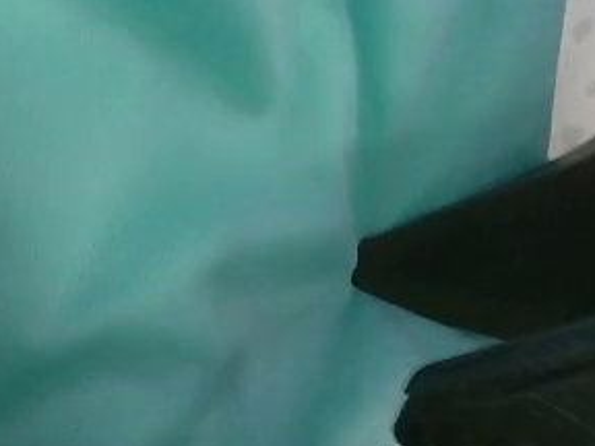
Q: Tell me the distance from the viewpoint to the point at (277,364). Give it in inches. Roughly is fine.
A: 8 in
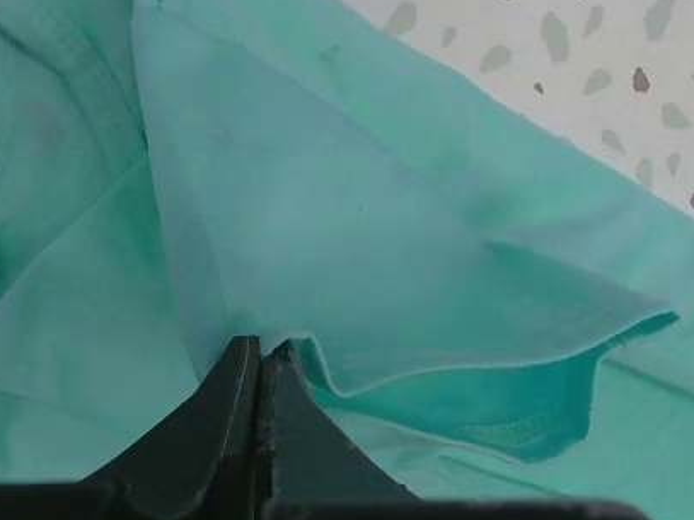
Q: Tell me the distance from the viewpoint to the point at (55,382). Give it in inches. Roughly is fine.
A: 9 in
